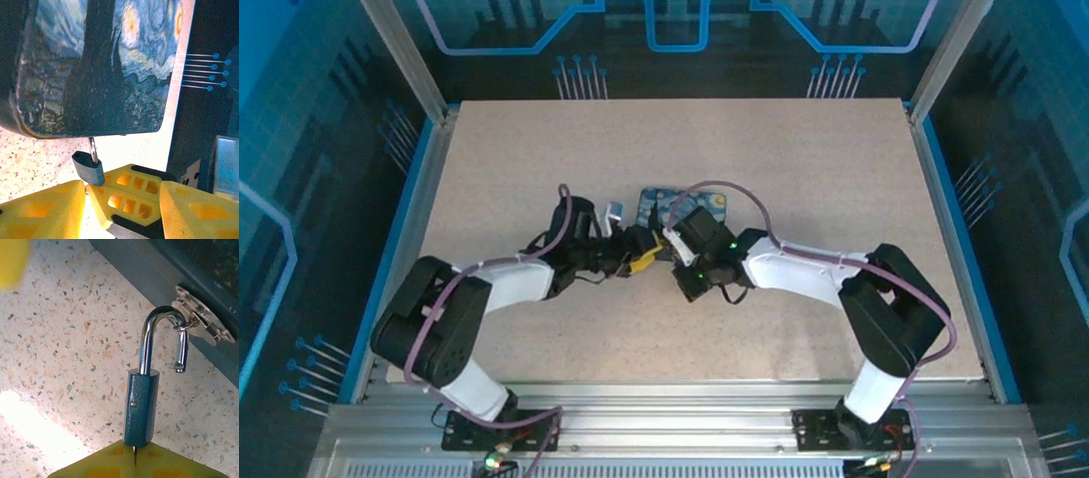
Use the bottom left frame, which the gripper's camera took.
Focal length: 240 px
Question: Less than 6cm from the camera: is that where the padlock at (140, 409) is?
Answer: no

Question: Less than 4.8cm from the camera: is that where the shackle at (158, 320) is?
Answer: no

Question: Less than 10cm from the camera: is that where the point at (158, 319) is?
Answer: yes

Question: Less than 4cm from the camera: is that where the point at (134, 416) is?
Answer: no

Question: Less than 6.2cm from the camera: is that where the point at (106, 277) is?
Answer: no

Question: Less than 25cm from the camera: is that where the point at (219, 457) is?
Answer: yes

